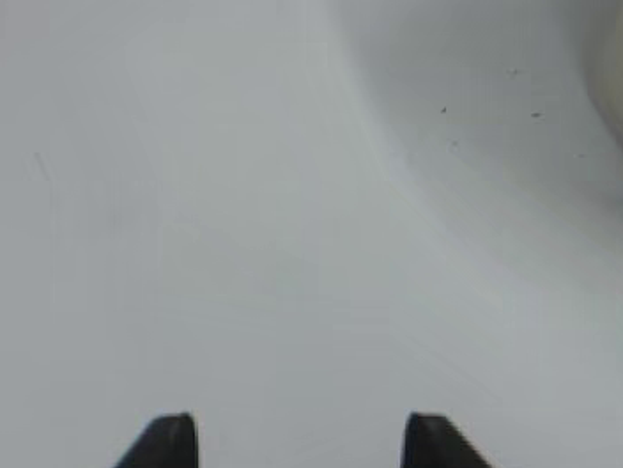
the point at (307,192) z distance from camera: 16.0 in.
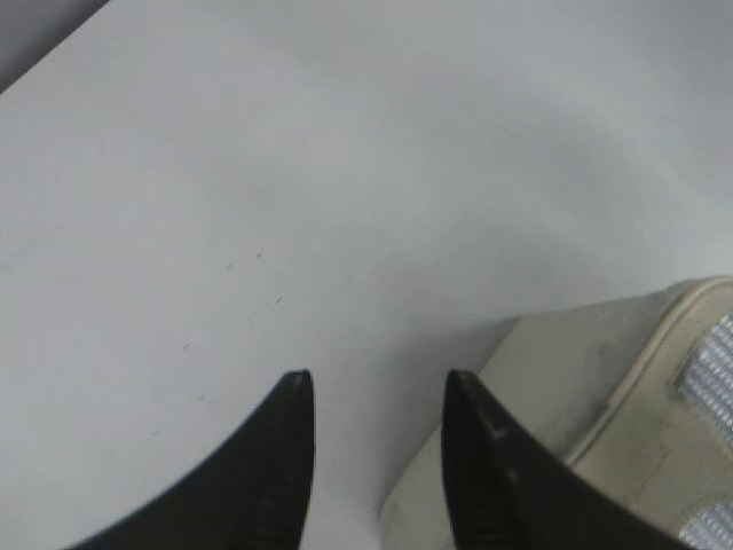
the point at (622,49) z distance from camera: 16.1 in.
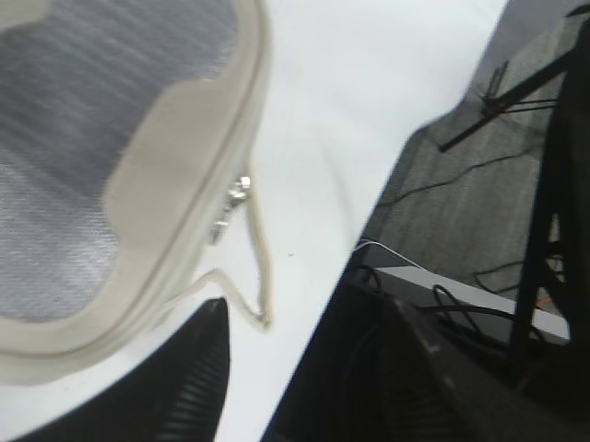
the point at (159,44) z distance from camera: 6.1 in.
